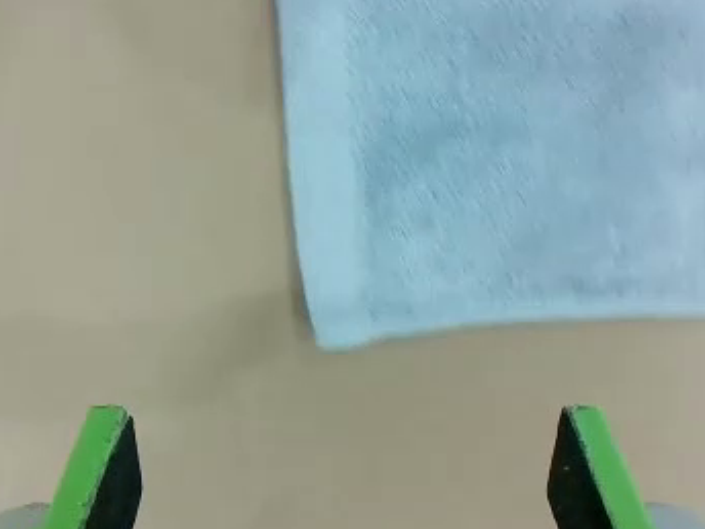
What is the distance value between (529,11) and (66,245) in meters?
0.148

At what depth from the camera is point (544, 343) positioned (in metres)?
0.233

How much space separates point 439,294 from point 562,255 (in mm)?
39

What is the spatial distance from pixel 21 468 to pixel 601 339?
20.7 cm

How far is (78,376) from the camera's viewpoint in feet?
0.747

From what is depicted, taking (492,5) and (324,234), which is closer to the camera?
(492,5)

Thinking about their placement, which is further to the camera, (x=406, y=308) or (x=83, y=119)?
(x=406, y=308)

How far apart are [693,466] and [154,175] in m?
0.225

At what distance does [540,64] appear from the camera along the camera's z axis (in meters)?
0.194

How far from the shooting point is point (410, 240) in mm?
214

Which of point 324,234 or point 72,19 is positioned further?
point 324,234

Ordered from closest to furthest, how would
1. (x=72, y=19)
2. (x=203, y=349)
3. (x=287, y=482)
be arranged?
(x=72, y=19), (x=203, y=349), (x=287, y=482)

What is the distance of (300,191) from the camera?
20.6 centimetres

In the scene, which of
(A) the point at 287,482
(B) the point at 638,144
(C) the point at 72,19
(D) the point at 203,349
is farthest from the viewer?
(A) the point at 287,482

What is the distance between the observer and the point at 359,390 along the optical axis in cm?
23.6

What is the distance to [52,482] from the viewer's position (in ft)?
0.812

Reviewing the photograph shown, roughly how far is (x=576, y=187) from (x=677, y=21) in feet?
0.188

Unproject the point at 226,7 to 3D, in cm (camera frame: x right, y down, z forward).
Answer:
(-3.2, -6.7, 18.3)

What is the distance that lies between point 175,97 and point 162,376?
0.090m

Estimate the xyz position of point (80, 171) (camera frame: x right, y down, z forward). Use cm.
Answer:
(-7.7, -2.6, 19.9)

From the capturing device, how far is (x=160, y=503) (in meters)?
0.253

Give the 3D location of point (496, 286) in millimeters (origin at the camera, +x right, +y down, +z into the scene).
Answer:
(44, 7, 222)

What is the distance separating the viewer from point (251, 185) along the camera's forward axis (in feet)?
0.670
